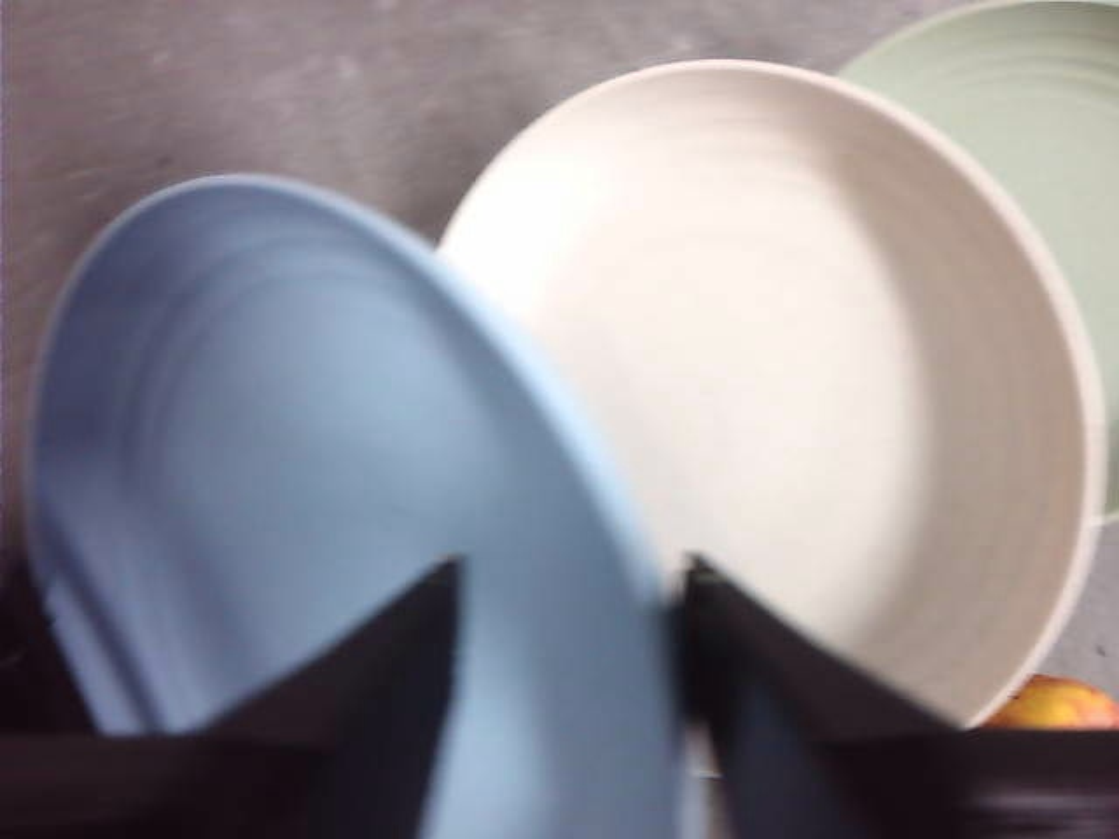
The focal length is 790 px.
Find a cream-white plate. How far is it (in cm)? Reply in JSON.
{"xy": [817, 336], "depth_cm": 21.8}
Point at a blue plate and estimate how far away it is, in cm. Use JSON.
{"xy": [285, 418], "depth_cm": 18.1}
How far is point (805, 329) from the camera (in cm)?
21.9
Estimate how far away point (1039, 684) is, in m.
0.305
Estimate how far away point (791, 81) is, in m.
0.189
